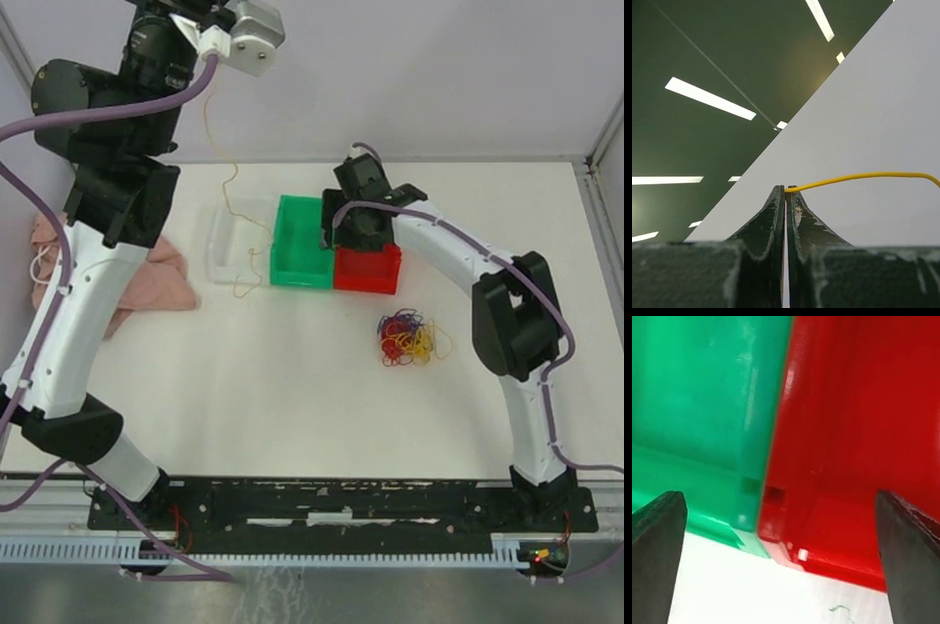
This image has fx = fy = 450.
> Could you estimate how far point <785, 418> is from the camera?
5.7 inches
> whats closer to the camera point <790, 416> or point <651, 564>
point <651, 564>
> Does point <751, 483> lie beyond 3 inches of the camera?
yes
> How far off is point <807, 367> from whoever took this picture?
5.5 inches
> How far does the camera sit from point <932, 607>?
3.7 inches
